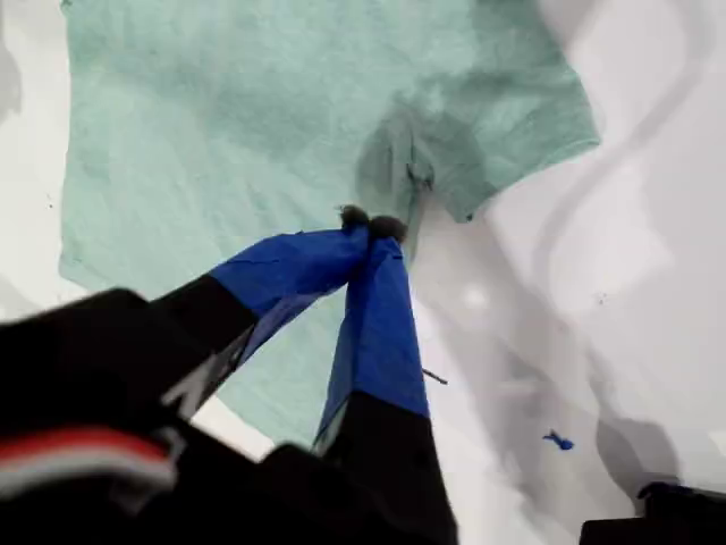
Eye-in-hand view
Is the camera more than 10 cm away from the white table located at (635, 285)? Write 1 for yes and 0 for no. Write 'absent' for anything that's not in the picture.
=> 1
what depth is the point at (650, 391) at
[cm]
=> 25.9 cm or so.
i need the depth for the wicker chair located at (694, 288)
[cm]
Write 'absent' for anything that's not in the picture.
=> absent
